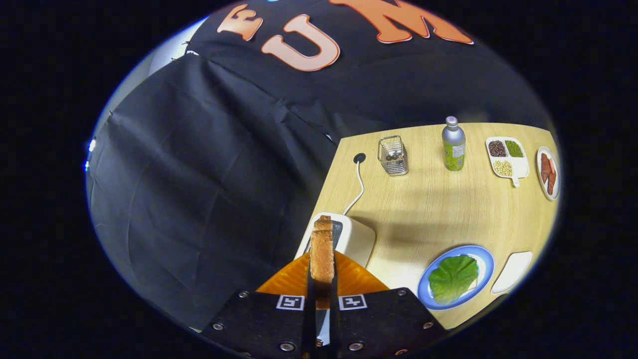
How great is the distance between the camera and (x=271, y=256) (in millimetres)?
758

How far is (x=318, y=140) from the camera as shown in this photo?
3.394 ft

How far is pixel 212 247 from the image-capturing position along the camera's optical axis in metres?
0.537

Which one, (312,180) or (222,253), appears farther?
(312,180)

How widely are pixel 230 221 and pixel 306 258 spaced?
0.669 m

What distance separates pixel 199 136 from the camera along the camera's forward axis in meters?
0.575

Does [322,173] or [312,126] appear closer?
[312,126]

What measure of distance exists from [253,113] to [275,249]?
34.24 inches

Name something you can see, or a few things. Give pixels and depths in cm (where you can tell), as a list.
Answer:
- green label (454, 144): 28.3 cm
- green leaf (452, 276)
- wooden table (433, 214): 36.0 cm
- wire basket (393, 155)
- white toaster (356, 239): 33.9 cm
- white tray (512, 271)

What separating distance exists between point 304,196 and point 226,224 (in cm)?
54.5

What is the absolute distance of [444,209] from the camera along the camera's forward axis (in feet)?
1.137

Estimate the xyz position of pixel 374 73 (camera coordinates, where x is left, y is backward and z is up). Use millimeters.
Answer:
(-195, -461, 495)

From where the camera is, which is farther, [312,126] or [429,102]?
[312,126]

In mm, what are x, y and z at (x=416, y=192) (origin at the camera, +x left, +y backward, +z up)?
(-276, -427, -22)

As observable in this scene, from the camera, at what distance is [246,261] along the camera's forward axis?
643 mm

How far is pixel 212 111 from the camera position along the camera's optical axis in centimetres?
62.0

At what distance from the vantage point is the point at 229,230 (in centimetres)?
62.7

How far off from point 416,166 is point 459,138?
21.2cm
